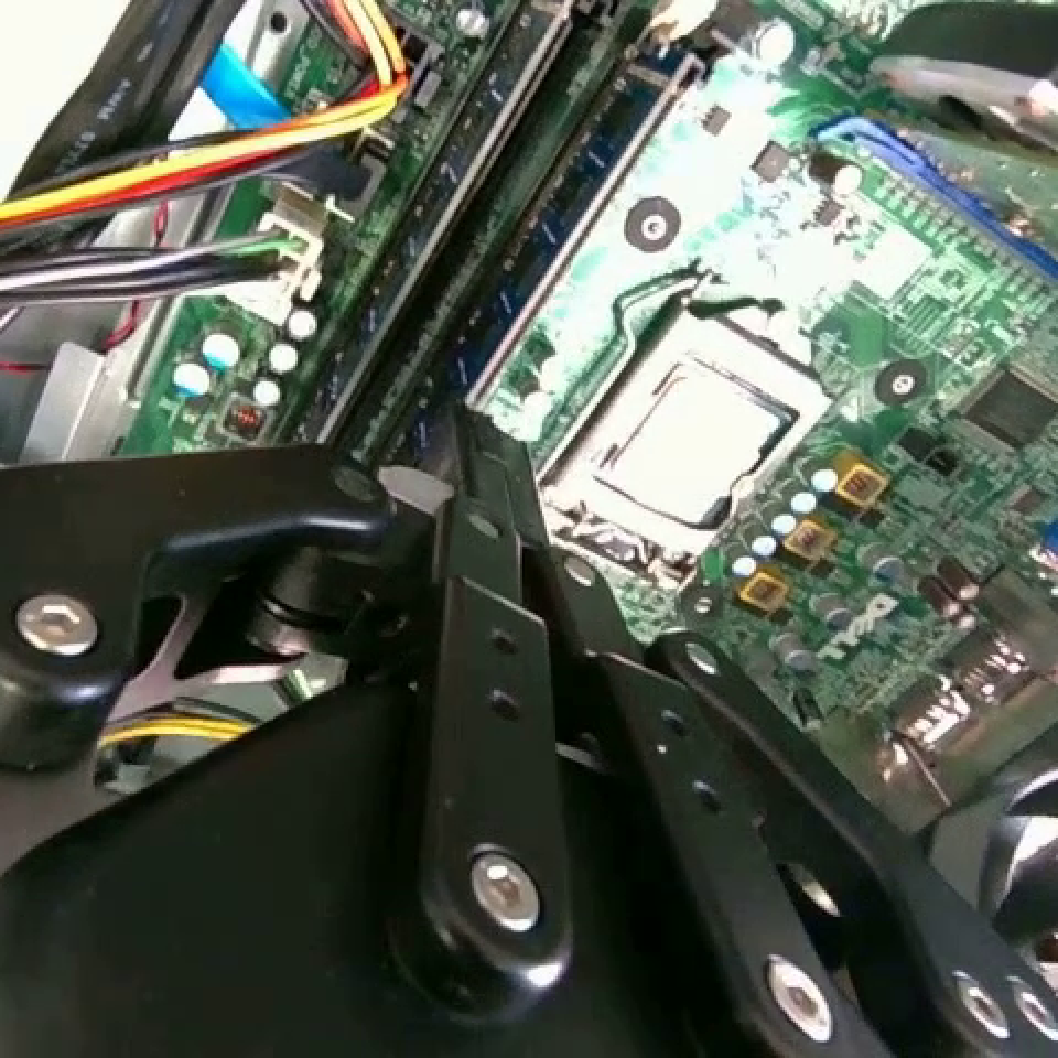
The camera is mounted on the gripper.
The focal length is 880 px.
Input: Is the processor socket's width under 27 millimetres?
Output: no
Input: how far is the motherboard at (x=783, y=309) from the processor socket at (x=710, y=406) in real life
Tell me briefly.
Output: ~26 millimetres
